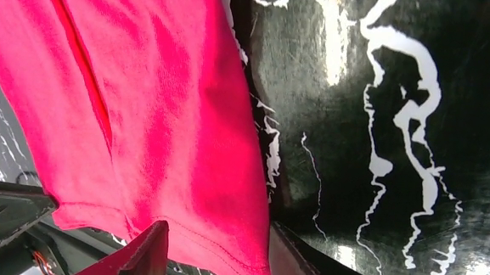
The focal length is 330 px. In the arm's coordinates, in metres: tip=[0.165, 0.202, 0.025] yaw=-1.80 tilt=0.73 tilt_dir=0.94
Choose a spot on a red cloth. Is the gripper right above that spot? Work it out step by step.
Red cloth: pixel (119, 71)
Spot straight below the gripper: (220, 226)
Error right in the image ~ -0.068 m
Error up in the image ~ 0.056 m
Image right, in the arm's axes = (cos(yaw), sin(yaw)) = (cos(-1.80), sin(-1.80)) = (-0.227, -0.974)
Image up, in the arm's axes = (-sin(yaw), cos(yaw)) = (0.974, -0.227)
Move = error right * image right + error up * image up = -0.068 * (-0.227, -0.974) + 0.056 * (0.974, -0.227) = (0.070, 0.054) m
Goal = tip + move = (0.165, 0.202) + (0.070, 0.054) = (0.235, 0.256) m
Distance to move = sqrt(0.070**2 + 0.054**2) = 0.088 m
Lined up (within 0.02 m)? 0.088 >= 0.02, so no
